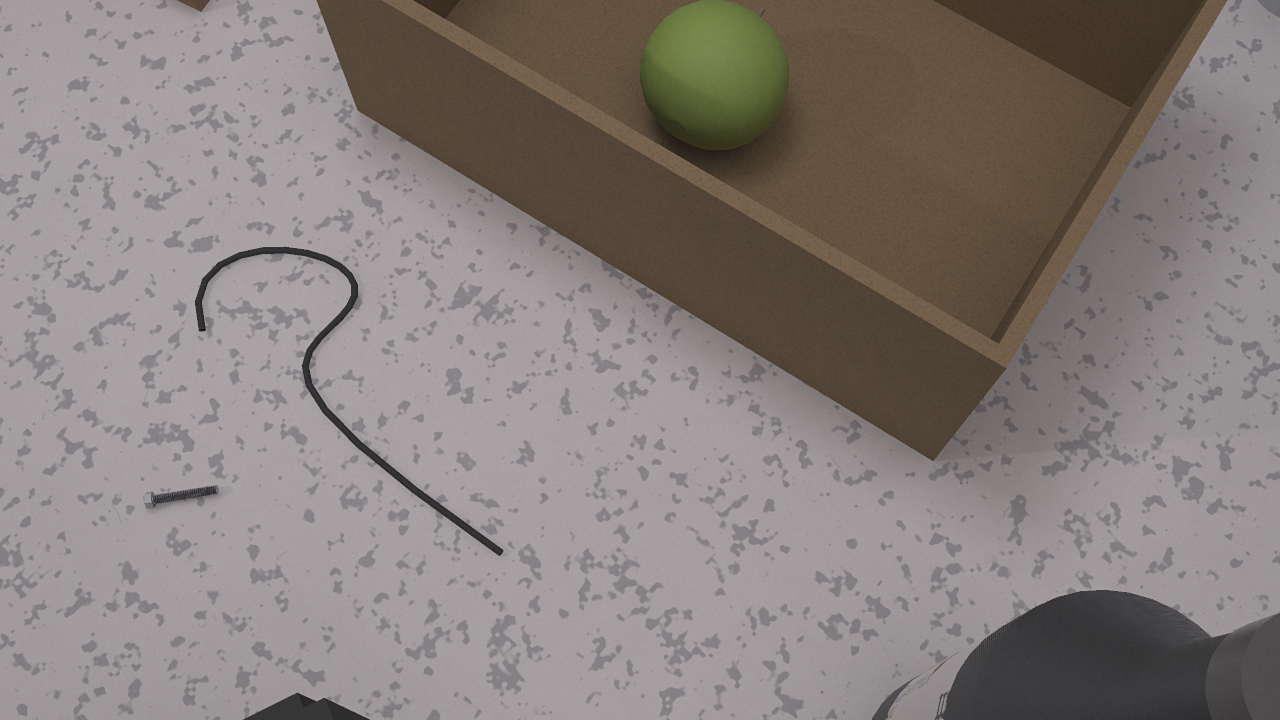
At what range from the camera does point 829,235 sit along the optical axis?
0.611m

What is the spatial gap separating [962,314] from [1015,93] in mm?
113

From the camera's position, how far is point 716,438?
0.583 metres

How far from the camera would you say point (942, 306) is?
60.0 cm

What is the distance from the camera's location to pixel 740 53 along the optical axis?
0.569 meters

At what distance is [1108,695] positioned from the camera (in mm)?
321

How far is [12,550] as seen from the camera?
566 mm

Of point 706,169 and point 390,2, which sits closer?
point 390,2

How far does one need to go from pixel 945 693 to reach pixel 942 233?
0.850 ft

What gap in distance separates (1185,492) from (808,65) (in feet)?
0.818

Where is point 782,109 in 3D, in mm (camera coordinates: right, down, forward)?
(65, -114, 631)

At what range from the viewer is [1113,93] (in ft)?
2.071

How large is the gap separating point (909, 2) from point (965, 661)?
356 mm

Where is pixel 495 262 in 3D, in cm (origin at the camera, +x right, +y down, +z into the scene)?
(-6.3, -4.3, 60.9)

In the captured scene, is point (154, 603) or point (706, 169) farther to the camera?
point (706, 169)

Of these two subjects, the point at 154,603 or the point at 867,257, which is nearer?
the point at 154,603

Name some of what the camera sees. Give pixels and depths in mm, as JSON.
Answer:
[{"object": "bolt", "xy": [178, 495], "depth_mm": 569}]

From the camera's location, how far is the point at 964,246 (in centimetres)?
60.9
